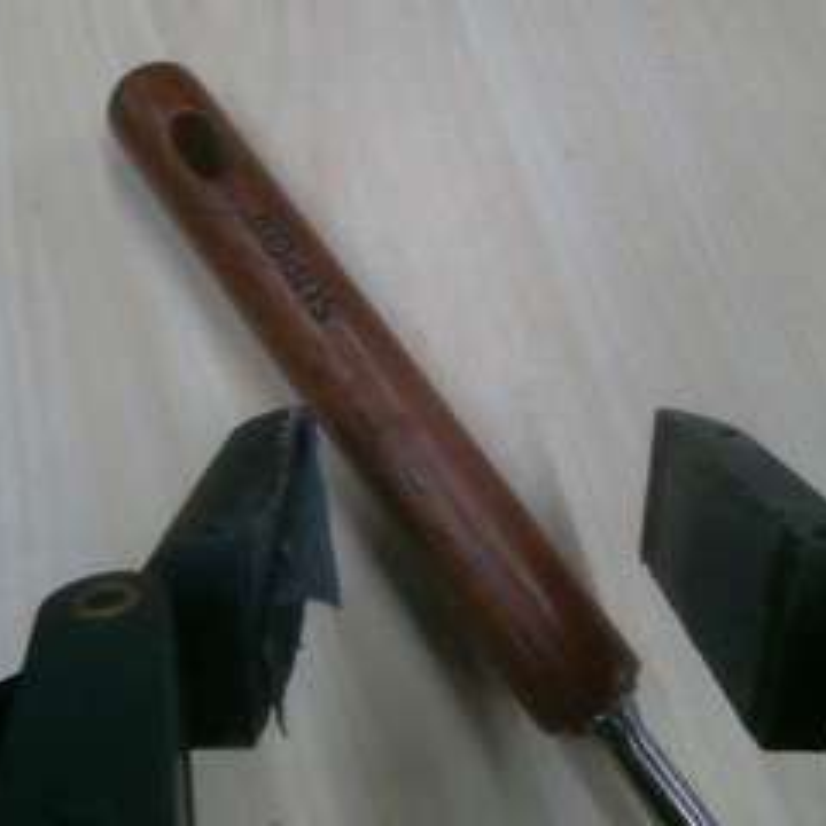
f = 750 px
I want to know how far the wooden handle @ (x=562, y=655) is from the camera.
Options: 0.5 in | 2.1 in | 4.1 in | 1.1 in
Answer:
4.1 in
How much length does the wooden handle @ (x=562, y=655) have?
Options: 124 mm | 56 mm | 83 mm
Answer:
124 mm
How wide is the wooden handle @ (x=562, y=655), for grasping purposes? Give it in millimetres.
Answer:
16 mm
